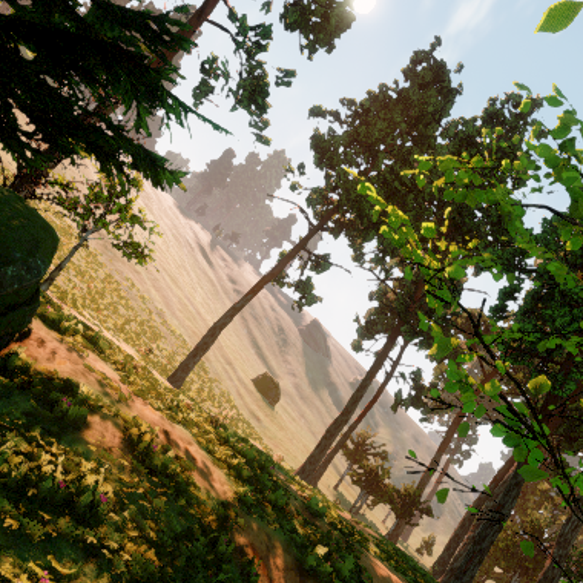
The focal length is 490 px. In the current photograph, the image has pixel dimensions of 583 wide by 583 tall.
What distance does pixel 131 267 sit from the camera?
4009 cm

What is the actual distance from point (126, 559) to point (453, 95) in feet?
103

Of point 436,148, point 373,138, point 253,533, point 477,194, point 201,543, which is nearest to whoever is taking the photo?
point 201,543

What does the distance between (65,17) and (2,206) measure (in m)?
4.10

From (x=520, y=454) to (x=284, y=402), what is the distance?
7161 centimetres

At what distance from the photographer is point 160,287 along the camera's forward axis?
145ft

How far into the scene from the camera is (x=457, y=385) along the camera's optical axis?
6.08 meters

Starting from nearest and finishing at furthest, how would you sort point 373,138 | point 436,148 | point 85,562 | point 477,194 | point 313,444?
point 85,562 → point 477,194 → point 373,138 → point 436,148 → point 313,444

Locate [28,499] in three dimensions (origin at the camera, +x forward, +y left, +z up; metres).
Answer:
(5.87, 3.24, -2.59)

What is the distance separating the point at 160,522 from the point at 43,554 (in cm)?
215

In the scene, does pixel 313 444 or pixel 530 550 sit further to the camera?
pixel 313 444

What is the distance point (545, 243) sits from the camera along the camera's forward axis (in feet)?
69.8

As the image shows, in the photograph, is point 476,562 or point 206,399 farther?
point 206,399

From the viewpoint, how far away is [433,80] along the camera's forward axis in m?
29.5

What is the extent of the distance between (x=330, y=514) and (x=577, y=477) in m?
7.93

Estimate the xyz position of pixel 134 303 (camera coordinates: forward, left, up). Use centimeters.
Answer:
(3545, 1100, -110)

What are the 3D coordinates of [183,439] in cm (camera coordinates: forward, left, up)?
(1083, 244, -340)

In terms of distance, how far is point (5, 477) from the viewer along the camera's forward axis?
589cm

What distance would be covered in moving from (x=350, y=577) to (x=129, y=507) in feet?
21.2

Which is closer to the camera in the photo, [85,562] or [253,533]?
[85,562]

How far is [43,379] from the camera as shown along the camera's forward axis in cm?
843

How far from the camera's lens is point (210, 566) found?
23.6 feet

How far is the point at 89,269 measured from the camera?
3163cm
